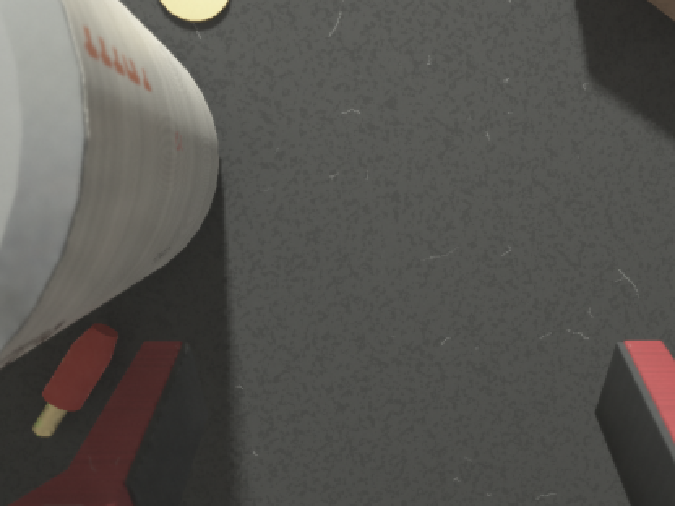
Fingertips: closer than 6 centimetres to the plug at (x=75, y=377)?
no
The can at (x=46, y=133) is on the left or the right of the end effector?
left
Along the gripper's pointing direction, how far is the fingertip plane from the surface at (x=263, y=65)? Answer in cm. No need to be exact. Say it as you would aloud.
eight centimetres
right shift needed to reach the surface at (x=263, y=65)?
no
